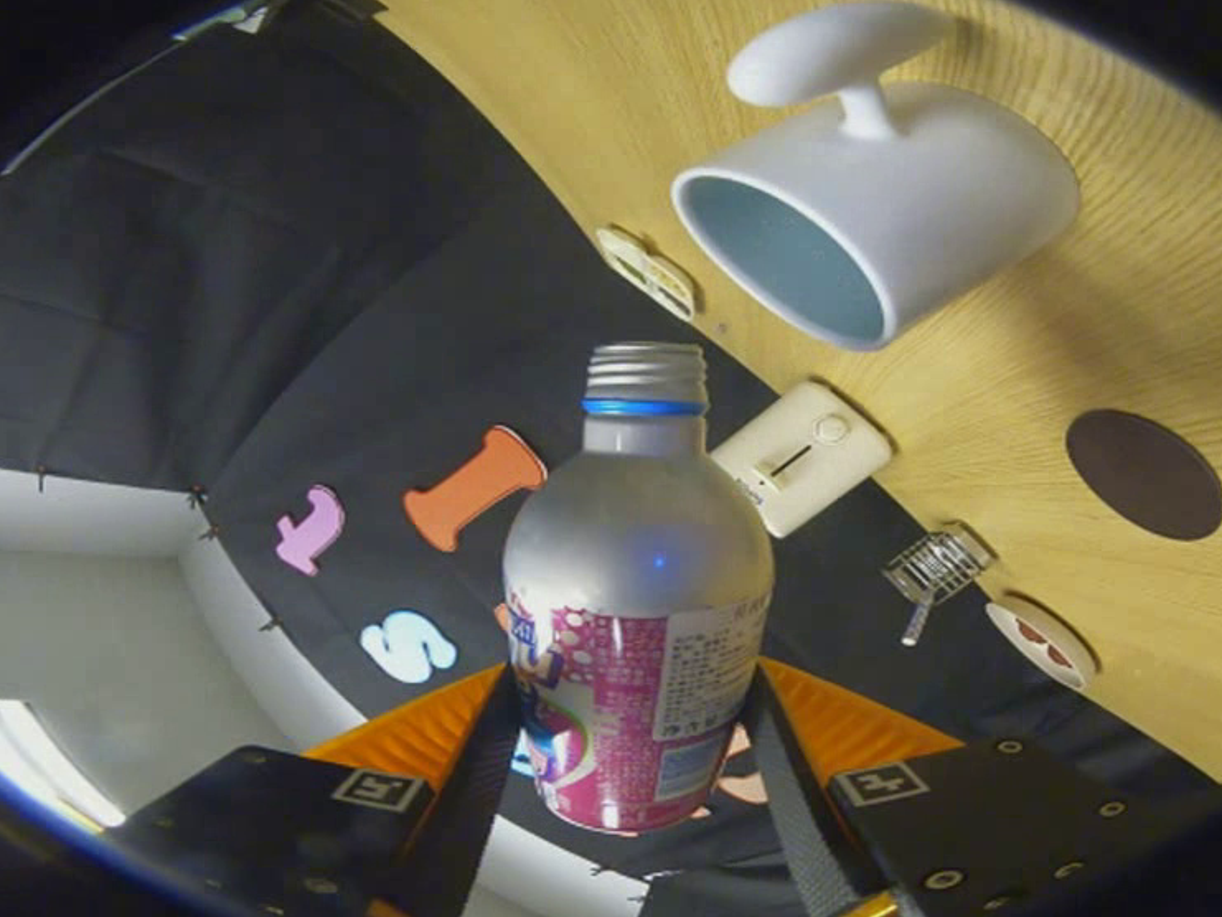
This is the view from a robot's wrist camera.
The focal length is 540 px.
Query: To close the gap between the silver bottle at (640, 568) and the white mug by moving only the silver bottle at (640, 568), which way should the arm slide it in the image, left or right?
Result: right
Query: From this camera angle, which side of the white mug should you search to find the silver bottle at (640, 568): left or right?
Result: left
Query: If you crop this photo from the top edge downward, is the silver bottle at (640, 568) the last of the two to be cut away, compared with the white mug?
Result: yes
